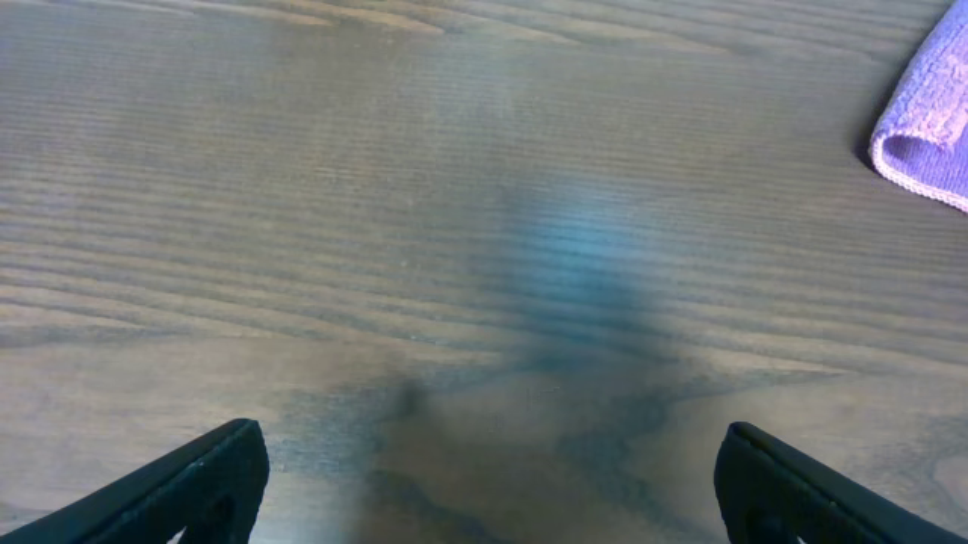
<question>Does aligning the hand with the cloth at (x=918, y=145) involve moving right?</question>
<answer>Yes.</answer>
<question>Does the robot need to move its hand up or down, as its camera sees things, to point at the cloth at (x=918, y=145)?</question>
<answer>Up.</answer>
<question>Give the depth of the cloth at (x=918, y=145) relative to the camera. Give it in centimeters.</question>
<answer>24.0cm.</answer>
